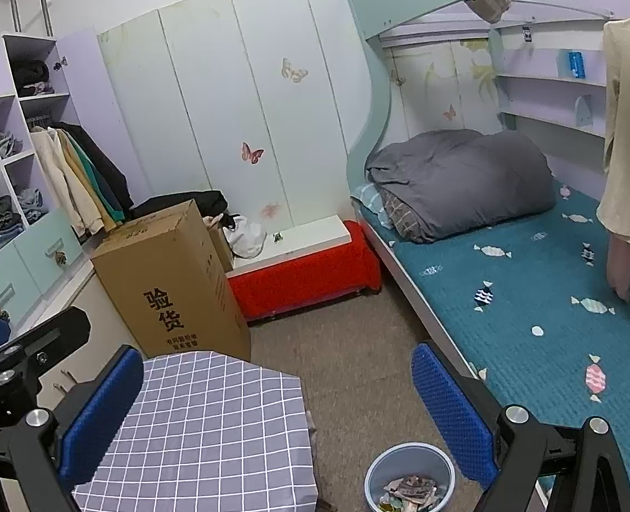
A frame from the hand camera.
- depth of point (344, 13)
Don't use digits.
- five feet
- How much further from the lens than point (506, 376) is point (236, 63)? Don't use digits.
- three feet
- Camera-to-point (467, 246) range? Don't use digits.
- four feet
- How much distance lies between point (506, 376) and point (467, 246), point to point? Don't use digits.
- two feet
- how far away is point (429, 272) from the camera in this shot
Don't use digits.
- four feet
